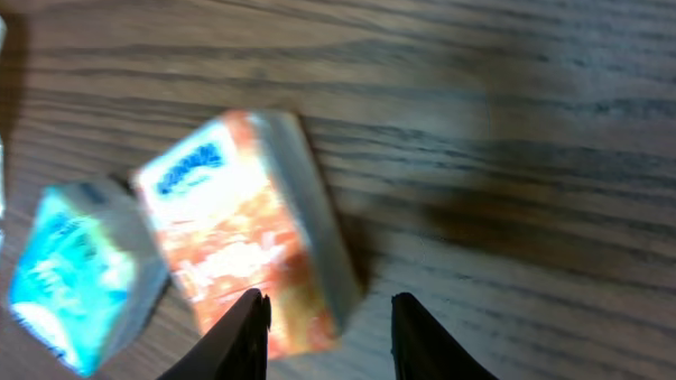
- 0.32 inches forward along the gripper axis — would that still leave it short of the packet @ column 231, row 190?
A) No B) Yes
- B
- Check: the packet @ column 231, row 190 lies to the left of the end effector?
A) Yes B) No
- A
- Need the vertical delta between the gripper's pointing axis and the packet @ column 231, row 190 in gripper coordinates.
A) down by 1 inch B) up by 1 inch
- B
